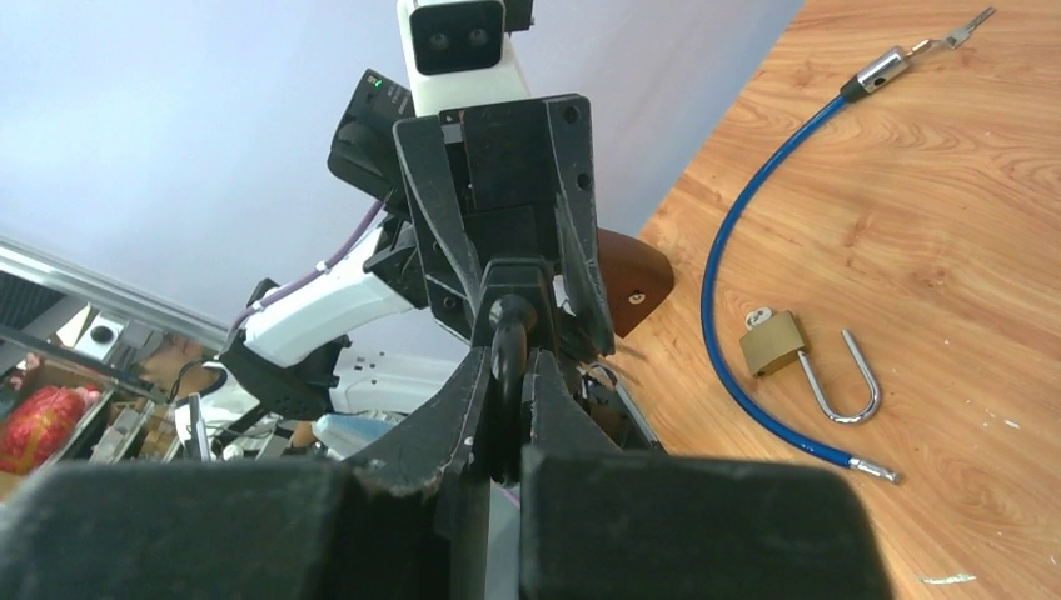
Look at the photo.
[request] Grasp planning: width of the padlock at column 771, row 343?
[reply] approximately 5.5 cm
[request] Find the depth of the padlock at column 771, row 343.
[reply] approximately 49.6 cm
